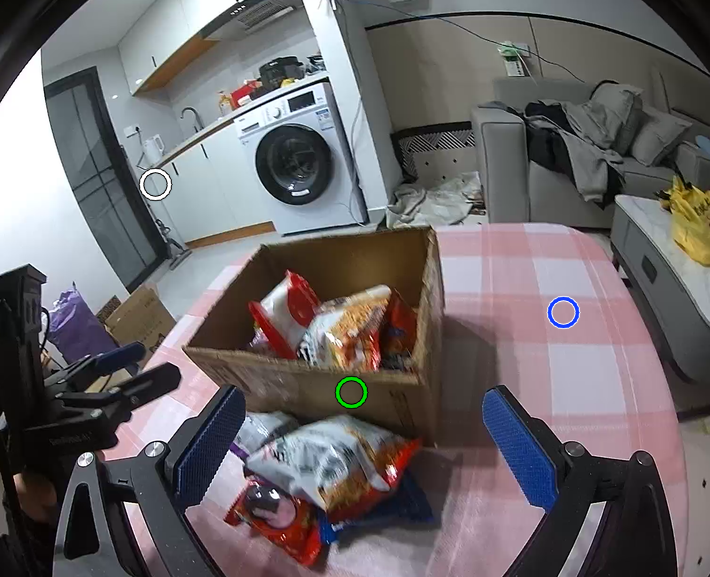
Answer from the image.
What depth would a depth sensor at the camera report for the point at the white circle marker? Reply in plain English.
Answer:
It's roughly 224cm from the lens.
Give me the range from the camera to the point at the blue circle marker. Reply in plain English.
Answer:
Roughly 29cm.
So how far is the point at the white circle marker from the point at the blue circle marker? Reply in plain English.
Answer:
roughly 315cm
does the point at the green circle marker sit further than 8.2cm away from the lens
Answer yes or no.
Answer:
yes
